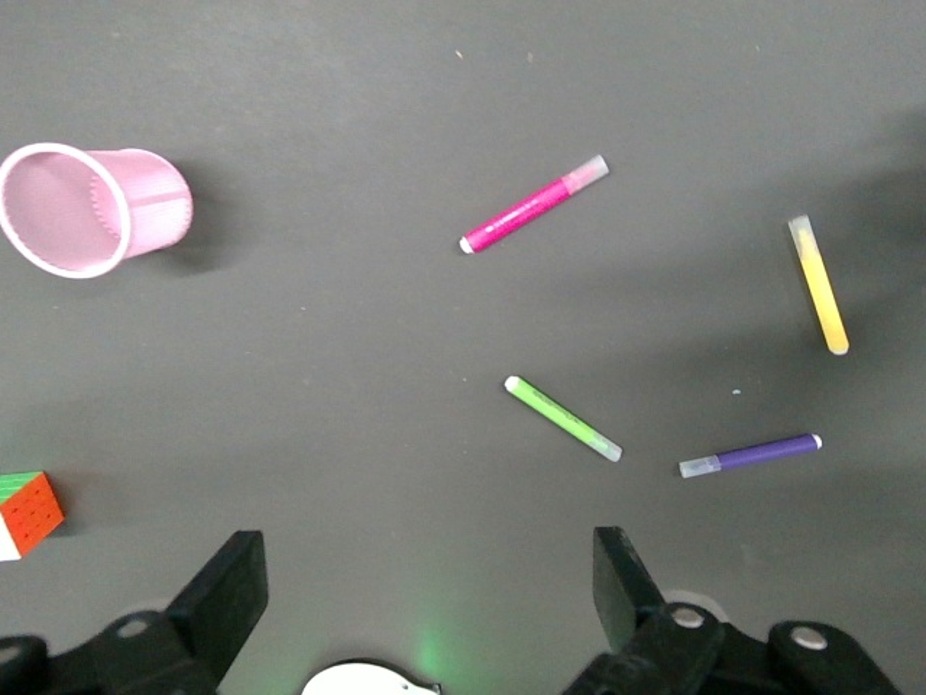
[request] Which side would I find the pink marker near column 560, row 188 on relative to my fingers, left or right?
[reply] right
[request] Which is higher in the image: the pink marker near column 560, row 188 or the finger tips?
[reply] the pink marker near column 560, row 188
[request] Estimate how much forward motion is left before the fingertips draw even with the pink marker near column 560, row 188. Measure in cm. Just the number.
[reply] 30.8
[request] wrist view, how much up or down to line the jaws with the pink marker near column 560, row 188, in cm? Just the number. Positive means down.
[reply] -17.0
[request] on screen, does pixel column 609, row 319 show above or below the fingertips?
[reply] above
